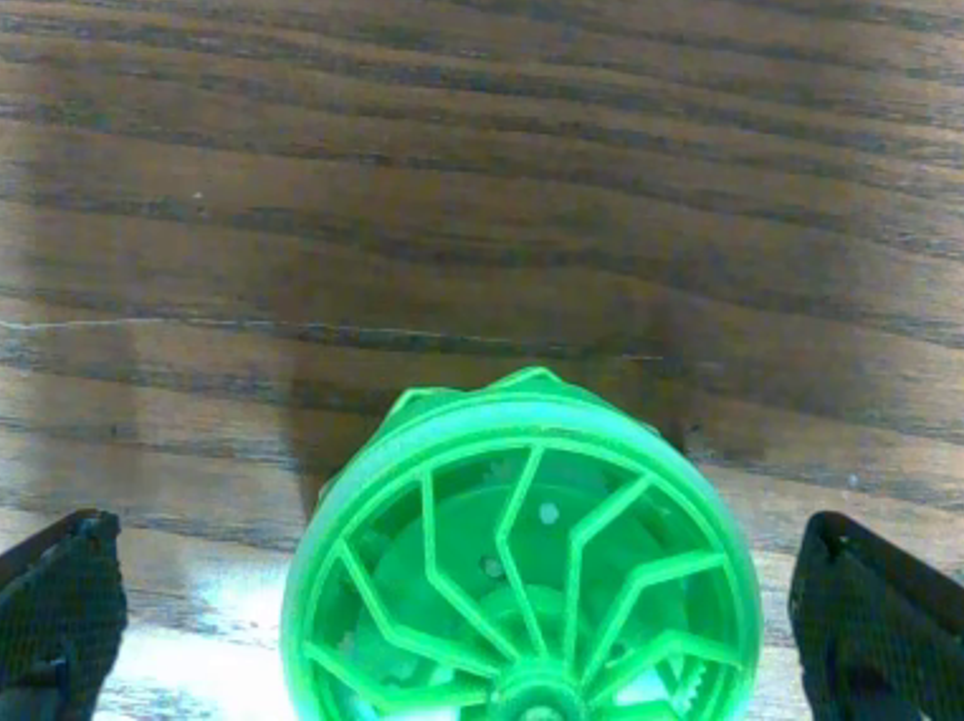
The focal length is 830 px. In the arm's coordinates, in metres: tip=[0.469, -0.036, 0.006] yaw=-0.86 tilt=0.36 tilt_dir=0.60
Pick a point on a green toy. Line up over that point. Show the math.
Green toy: pixel (522, 578)
Where the gripper would land: (439, 558)
Gap right in the picture ≈ 0.008 m
Gap up in the picture ≈ 0.005 m (measured in the arm's xy plane; from this camera angle, the point appears below the landing spot)
Picture right, in the arm's axes = (cos(yaw), sin(yaw)) = (cos(-0.86), sin(-0.86)) = (0.652, -0.758)
Picture up, in the arm's axes = (-sin(yaw), cos(yaw)) = (0.758, 0.652)
Move = gap right * picture right + gap up * picture up = 0.008 * (0.652, -0.758) + 0.005 * (0.758, 0.652) = (0.009, -0.003) m
New position = tip + move = (0.469, -0.036) + (0.009, -0.003) = (0.478, -0.039) m
Distance to move = sqrt(0.009^2 + (-0.003)^2) = 0.009 m
Already lined up (within 0.02 m)? 0.009 < 0.02, so yes
